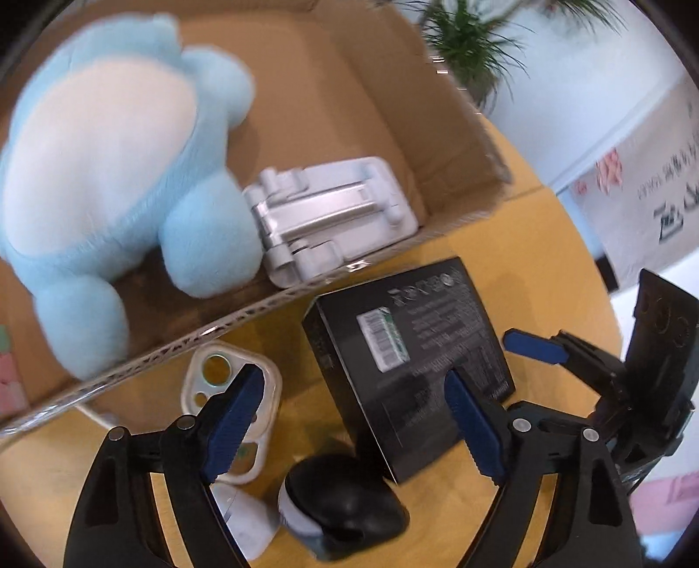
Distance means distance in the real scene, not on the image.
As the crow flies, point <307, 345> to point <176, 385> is 8.2 cm.
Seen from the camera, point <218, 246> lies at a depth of 9.4 cm.
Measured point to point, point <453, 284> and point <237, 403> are 13.2 cm apart.
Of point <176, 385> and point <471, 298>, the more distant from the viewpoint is point <471, 298>.
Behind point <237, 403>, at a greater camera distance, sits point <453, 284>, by 7.3 cm.
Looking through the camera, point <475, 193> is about 15.3 cm away.
